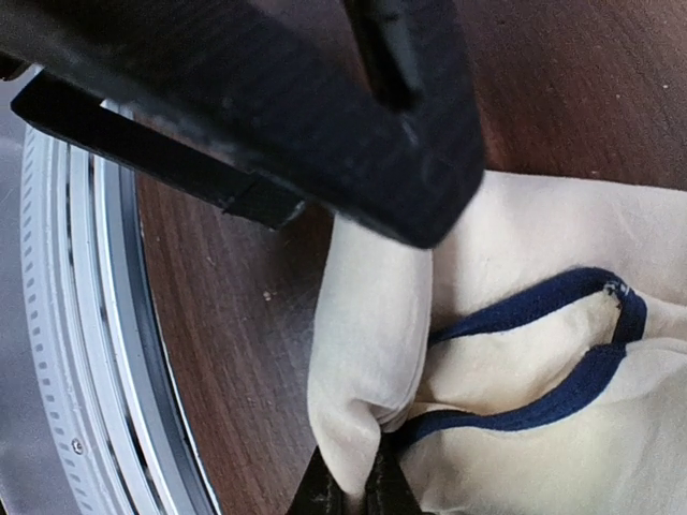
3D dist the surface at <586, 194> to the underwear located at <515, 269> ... 27 mm
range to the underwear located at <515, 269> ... 80 mm
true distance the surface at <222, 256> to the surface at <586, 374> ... 113 mm
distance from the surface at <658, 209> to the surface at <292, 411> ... 120 mm
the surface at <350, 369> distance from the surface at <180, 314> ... 83 mm
